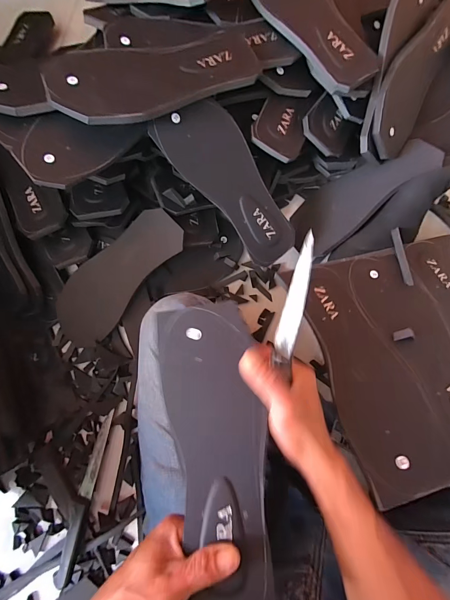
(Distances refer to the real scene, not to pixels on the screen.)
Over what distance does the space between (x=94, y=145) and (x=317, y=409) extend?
1.273 ft

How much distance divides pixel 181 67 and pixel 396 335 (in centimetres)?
41.6

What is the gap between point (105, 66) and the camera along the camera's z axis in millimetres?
359

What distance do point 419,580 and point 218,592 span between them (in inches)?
6.43

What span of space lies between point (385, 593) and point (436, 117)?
2.096 ft

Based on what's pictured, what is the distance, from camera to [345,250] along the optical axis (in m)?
0.460

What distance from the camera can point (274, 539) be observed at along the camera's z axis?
339mm

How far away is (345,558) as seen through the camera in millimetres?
269

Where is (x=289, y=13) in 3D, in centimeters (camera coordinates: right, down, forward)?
(8.7, -38.4, 40.9)

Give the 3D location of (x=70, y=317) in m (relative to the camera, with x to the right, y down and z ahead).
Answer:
(-0.253, 0.028, 0.498)

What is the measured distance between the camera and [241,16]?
43.0cm

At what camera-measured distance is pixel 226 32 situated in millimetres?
407

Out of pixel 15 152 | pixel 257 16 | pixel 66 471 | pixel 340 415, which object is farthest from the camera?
pixel 66 471

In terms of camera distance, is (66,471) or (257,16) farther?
(66,471)

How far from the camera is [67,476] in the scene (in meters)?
0.491

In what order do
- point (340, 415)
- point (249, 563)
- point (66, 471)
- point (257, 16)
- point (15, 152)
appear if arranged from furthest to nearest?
point (66, 471)
point (257, 16)
point (15, 152)
point (340, 415)
point (249, 563)

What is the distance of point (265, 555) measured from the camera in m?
0.249

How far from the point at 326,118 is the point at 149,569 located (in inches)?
21.92

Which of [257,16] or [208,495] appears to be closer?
[208,495]

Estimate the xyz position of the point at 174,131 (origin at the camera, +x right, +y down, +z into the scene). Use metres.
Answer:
(-0.065, -0.216, 0.390)

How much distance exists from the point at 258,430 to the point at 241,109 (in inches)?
17.53

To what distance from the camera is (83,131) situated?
1.209ft

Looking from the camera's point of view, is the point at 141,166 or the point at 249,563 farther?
the point at 141,166
